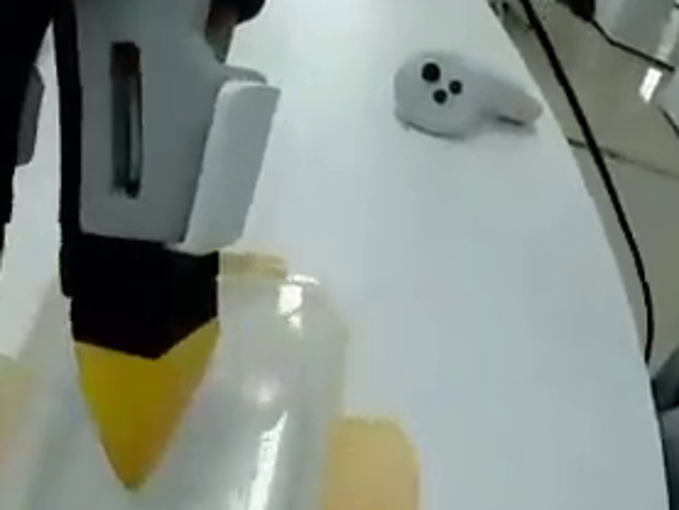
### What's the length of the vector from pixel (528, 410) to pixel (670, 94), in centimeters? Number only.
331

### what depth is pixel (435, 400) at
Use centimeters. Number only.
24

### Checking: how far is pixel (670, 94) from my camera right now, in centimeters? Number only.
264

